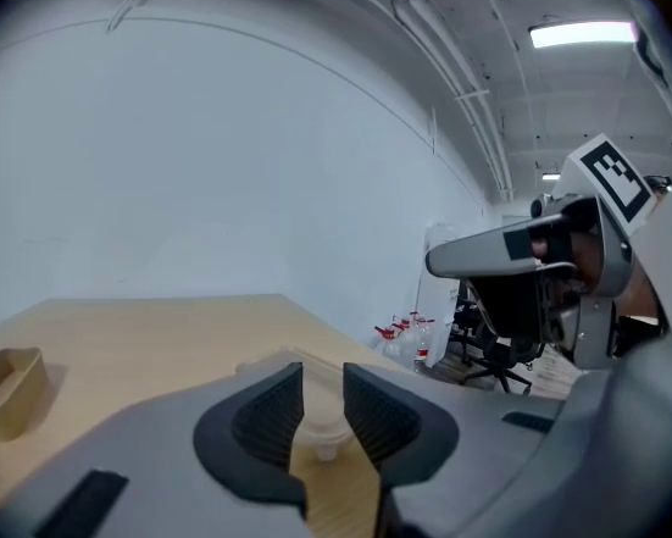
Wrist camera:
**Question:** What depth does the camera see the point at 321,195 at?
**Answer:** Approx. 92.9 centimetres.

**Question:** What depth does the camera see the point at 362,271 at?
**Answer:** Approx. 117.5 centimetres.

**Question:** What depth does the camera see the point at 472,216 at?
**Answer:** Approx. 271.1 centimetres.

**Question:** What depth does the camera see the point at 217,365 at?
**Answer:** Approx. 26.9 centimetres.

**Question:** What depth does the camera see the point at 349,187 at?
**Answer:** Approx. 103.8 centimetres.

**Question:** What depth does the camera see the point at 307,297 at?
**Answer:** Approx. 93.9 centimetres.

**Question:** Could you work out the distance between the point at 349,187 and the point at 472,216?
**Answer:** Approx. 284.0 centimetres.

